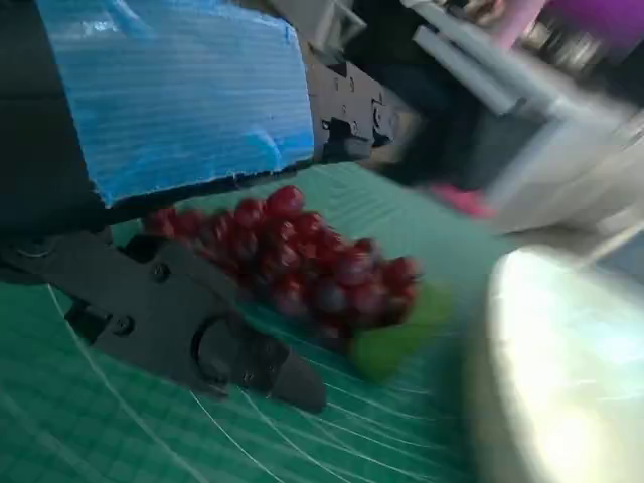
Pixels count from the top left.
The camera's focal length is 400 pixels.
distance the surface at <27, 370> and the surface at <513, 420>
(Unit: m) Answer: about 0.207 metres
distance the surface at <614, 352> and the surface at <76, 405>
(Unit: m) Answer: about 0.358 metres
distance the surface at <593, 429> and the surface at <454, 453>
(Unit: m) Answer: about 0.118 metres
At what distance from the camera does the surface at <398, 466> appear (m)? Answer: about 0.192 metres
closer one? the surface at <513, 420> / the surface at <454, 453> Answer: the surface at <513, 420>
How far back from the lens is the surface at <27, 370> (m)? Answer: about 0.163 metres
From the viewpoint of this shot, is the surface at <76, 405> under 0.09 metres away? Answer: no
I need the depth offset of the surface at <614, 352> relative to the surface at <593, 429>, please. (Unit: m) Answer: about 0.047 metres
